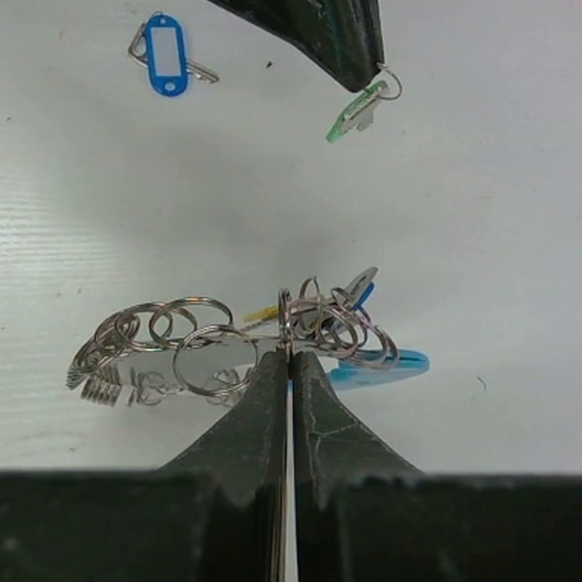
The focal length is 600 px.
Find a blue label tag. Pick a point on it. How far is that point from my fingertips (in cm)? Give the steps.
Where the fingertips would meet: at (292, 363), depth ≈ 14.9 cm
Blue label tag: at (163, 31), depth ≈ 34.5 cm
Forward = object depth - fingertip depth = 34.5 - 14.9 = 19.6 cm
Right of the fingertips ≈ -7.8 cm
Down from the fingertips ≈ -17.1 cm
Straight-line distance = √(forward² + right² + down²) = √(19.6² + (-7.8)² + (-17.1)²) = 27.2 cm
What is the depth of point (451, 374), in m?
0.366
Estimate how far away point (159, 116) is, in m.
0.340
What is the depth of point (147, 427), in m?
0.310
